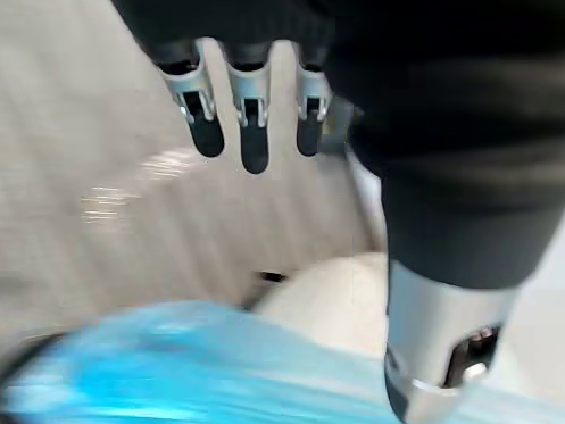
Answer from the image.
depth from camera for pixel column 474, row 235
5.0cm.

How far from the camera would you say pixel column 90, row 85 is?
69.9cm.

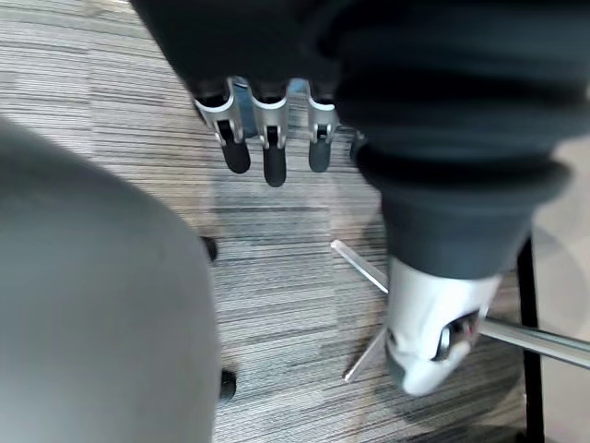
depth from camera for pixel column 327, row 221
65.2cm.

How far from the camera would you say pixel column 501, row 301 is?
82.1cm.

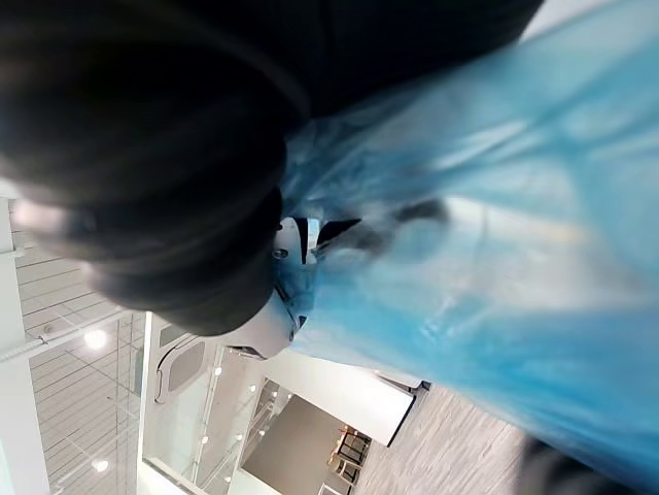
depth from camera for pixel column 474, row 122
8.4cm.

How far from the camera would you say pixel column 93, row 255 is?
4.9cm.

